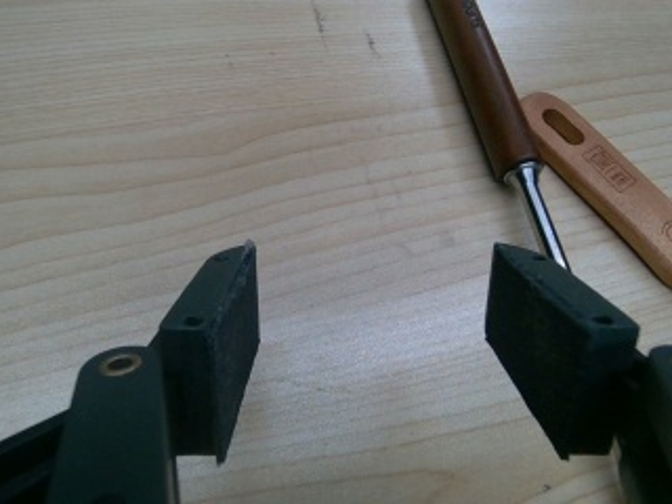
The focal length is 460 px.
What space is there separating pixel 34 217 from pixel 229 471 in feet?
0.348

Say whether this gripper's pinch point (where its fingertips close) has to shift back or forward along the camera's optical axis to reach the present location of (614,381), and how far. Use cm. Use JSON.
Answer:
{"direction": "back", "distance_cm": 4.2}

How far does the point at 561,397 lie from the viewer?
0.251 feet

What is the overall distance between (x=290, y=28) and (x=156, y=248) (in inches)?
4.74

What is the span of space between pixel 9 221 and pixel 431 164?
15.1 cm

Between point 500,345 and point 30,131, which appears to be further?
point 30,131

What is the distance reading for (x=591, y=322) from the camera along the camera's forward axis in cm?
7.1

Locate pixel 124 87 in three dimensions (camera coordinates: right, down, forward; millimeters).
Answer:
(-85, -66, 180)

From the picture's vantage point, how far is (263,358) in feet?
0.455

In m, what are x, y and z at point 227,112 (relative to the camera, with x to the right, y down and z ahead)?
(-0.043, -0.055, 0.179)

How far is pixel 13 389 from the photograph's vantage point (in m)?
0.127

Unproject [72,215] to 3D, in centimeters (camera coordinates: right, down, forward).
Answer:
(-9.0, -1.3, 15.3)

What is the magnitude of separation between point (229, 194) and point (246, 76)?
0.059 meters

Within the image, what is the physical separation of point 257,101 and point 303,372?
11.0 cm

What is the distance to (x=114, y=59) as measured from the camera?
18.6 cm

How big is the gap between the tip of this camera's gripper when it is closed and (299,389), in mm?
44

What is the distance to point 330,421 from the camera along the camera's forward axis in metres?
0.133

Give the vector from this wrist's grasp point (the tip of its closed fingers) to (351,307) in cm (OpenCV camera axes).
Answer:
(-0.2, 1.1, 3.5)

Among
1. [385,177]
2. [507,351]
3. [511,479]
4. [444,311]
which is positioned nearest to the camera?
[507,351]

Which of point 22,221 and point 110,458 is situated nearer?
point 110,458

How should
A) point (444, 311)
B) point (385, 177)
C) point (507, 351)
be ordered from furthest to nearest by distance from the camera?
point (385, 177) > point (444, 311) > point (507, 351)

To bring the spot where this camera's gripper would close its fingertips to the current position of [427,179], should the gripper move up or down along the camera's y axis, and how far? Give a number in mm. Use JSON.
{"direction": "up", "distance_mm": 35}

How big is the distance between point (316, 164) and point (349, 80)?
4.7 centimetres

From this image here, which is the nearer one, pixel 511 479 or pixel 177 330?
pixel 177 330

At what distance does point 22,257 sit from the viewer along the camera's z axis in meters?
0.144

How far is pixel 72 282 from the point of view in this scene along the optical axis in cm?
14.3

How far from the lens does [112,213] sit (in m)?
0.155
